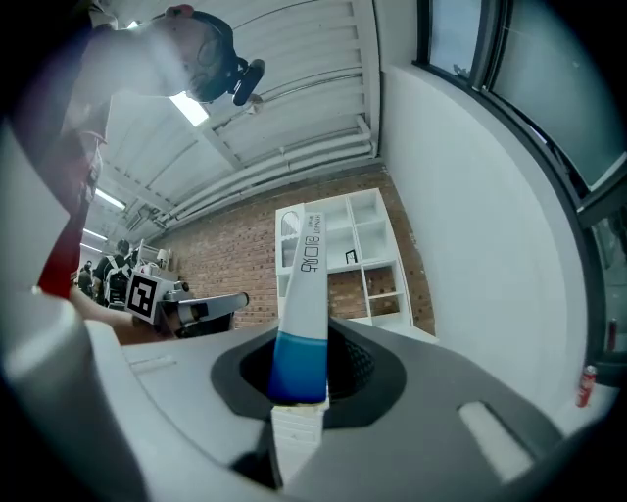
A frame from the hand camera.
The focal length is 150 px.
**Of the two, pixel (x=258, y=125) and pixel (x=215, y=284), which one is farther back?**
pixel (x=215, y=284)

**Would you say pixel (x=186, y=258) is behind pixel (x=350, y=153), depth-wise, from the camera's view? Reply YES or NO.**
YES

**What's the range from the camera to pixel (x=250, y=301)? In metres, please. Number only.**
1.55

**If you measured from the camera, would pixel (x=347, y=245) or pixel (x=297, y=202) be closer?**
pixel (x=347, y=245)

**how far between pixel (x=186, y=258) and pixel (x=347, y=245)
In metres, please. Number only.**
2.61

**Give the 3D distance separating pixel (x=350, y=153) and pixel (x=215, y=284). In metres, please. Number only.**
2.36

